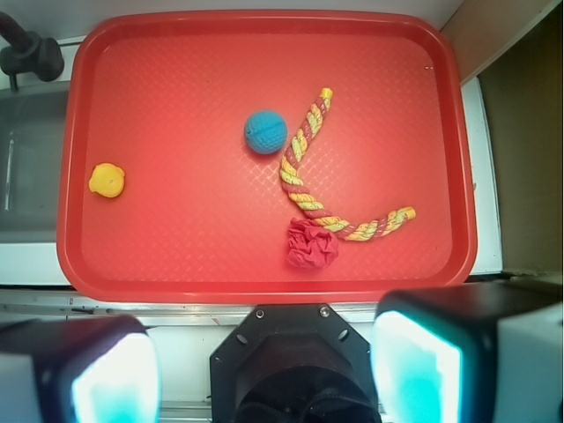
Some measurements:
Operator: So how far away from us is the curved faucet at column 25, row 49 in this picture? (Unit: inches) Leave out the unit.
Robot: 10.2
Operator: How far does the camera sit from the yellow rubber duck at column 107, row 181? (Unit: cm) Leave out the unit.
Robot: 26.8
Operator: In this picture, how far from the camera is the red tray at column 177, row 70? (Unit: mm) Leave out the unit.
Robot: 294
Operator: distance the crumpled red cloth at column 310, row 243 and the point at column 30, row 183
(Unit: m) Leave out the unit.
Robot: 0.286
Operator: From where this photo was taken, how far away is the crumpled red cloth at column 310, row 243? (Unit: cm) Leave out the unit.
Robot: 24.9
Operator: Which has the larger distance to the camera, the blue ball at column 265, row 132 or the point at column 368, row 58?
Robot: point at column 368, row 58
